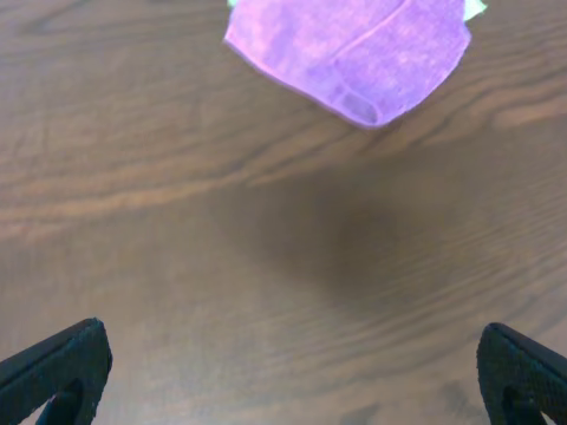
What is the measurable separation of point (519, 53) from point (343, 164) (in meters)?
0.215

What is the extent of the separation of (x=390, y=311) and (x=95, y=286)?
0.219 metres

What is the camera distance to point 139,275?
0.291 meters

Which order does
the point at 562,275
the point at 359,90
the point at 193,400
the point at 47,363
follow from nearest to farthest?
1. the point at 47,363
2. the point at 193,400
3. the point at 562,275
4. the point at 359,90

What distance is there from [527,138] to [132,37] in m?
0.390

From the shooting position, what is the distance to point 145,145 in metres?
0.338

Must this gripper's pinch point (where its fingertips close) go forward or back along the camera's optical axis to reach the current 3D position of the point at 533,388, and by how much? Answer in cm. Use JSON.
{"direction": "back", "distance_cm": 2.1}

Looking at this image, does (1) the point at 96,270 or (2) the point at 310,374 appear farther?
(1) the point at 96,270

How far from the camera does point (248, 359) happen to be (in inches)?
10.40

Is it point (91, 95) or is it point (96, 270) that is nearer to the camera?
point (96, 270)

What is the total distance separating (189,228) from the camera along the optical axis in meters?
0.305

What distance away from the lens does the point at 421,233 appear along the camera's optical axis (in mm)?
295

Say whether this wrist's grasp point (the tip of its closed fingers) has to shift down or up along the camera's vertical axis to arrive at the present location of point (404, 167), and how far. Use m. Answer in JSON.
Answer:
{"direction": "up", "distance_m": 0.073}

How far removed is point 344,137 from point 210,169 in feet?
0.388

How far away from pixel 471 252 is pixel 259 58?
0.845 feet

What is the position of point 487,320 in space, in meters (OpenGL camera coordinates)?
(0.144, -0.076, -0.267)

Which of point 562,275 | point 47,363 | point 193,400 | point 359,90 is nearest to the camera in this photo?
point 47,363

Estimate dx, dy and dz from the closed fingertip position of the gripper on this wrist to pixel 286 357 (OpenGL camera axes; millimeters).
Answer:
(1, -65, -169)

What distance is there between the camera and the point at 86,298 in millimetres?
286

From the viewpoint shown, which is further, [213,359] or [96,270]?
[96,270]

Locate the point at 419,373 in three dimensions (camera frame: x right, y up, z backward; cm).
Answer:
(9.2, -10.9, -25.6)

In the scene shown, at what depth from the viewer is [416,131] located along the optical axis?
33.2 cm

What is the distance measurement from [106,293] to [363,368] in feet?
0.634

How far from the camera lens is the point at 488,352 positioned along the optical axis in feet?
0.295

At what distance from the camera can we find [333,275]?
285 millimetres

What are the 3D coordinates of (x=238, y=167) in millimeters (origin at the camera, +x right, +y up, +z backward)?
(-38, 38, -325)

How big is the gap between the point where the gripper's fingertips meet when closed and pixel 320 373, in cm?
18.1
